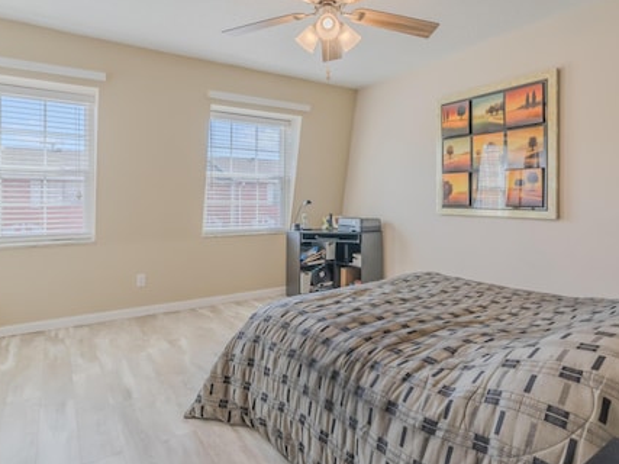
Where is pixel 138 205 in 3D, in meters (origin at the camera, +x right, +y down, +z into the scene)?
(-1.64, -0.27, 3.95)

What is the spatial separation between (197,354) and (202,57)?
9.05ft

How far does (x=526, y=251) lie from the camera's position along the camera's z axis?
3228 mm

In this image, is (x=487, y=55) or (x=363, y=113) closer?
(x=487, y=55)

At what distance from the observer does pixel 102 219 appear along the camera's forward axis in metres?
3.81

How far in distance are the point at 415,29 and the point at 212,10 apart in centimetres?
150

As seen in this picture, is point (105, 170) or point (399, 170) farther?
point (399, 170)

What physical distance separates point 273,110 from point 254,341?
10.3ft

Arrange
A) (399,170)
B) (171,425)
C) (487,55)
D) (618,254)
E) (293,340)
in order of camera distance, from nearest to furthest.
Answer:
(293,340)
(171,425)
(618,254)
(487,55)
(399,170)

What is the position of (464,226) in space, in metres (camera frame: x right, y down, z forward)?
(1.46, -0.05, 3.72)

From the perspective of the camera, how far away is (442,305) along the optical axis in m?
2.04

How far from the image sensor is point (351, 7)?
2.84 meters

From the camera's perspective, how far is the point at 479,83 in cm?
349

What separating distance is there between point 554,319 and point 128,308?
3646mm

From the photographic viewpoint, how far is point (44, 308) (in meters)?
3.66

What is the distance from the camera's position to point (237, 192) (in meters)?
4.65

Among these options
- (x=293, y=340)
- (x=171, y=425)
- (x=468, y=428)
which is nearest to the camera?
(x=468, y=428)

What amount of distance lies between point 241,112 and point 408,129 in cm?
186

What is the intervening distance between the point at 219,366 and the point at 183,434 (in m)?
0.34

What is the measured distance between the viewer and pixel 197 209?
14.1ft

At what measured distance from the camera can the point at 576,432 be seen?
89 centimetres

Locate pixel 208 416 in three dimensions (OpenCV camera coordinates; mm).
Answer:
(-522, 955, 2185)
